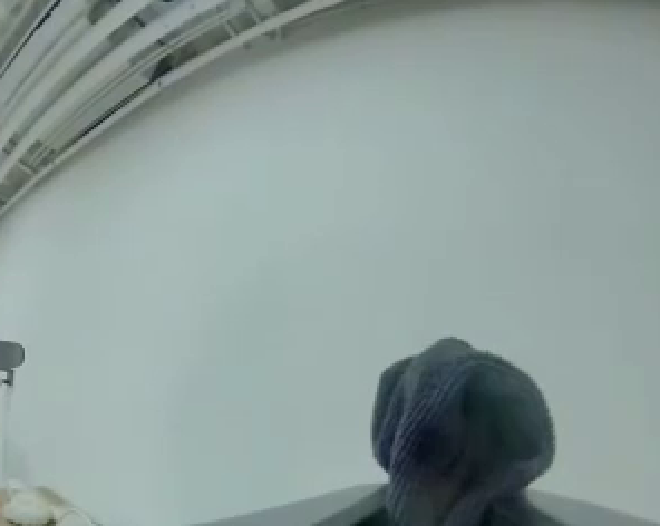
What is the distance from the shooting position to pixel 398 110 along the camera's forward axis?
915mm

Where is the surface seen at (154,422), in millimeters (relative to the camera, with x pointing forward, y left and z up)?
(883, 512, -416)

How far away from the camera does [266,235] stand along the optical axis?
3.055 feet

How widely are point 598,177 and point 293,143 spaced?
839 mm

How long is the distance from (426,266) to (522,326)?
231mm

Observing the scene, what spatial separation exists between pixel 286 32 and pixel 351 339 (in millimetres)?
1441

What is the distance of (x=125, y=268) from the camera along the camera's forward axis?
1.244 m

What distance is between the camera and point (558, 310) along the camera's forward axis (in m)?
0.505

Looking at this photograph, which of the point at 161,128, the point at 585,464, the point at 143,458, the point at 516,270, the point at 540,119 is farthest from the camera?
the point at 161,128

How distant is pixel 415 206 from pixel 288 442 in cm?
58.4

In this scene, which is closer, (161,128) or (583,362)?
(583,362)

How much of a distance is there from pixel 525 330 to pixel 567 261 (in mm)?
165

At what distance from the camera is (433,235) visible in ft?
2.280

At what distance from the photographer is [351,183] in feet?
2.844

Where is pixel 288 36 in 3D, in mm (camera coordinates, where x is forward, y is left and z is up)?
(1439, 227, 992)

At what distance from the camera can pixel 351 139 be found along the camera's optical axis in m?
0.941

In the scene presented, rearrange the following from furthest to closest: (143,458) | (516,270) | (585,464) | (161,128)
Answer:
1. (161,128)
2. (143,458)
3. (516,270)
4. (585,464)

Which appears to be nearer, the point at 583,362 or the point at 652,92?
the point at 583,362

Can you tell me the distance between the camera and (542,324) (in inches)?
20.05

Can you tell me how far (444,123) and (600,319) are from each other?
61.2 centimetres

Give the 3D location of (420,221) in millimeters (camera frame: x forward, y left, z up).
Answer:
(724, -193, 94)

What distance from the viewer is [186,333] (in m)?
0.940

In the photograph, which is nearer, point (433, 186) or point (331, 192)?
point (433, 186)
